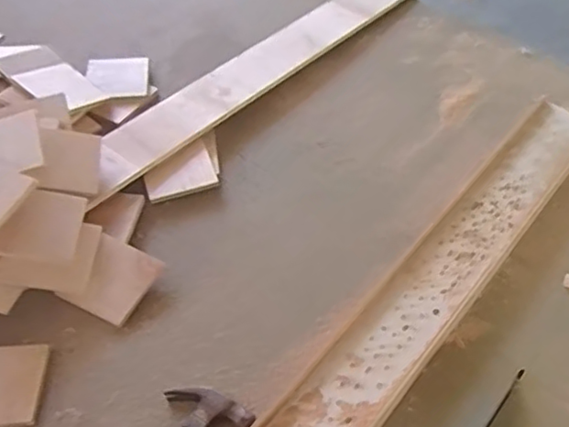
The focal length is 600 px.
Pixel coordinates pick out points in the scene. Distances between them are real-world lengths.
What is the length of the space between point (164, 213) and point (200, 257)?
93 millimetres

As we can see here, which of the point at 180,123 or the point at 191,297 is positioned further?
the point at 180,123

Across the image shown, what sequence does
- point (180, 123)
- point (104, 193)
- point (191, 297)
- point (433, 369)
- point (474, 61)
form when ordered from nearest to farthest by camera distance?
point (433, 369)
point (191, 297)
point (104, 193)
point (180, 123)
point (474, 61)

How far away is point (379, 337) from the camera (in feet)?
2.370

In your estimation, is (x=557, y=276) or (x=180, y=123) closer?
(x=557, y=276)

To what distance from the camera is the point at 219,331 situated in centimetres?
76.8

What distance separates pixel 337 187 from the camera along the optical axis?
91.0 cm

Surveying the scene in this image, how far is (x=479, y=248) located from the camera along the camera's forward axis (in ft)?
2.629

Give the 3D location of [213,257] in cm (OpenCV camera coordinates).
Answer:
(-9.3, 6.2, 84.1)

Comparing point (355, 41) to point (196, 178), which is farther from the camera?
point (355, 41)

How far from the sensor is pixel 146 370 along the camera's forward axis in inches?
29.15

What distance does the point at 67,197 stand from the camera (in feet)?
2.744

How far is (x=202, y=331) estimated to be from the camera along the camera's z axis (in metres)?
0.770

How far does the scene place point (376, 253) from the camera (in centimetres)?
81.3

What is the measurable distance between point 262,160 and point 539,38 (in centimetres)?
178.8

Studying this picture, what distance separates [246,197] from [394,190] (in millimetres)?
219

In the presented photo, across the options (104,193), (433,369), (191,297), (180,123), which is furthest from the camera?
(180,123)

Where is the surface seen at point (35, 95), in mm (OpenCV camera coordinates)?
(-357, -167, 976)

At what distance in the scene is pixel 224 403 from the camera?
686 mm

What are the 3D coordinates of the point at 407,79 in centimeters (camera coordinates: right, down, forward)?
(21.9, -23.4, 106.5)

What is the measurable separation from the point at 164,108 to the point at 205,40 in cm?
20.2

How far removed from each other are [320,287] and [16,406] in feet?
1.236

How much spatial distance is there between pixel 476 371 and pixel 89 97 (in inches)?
28.15
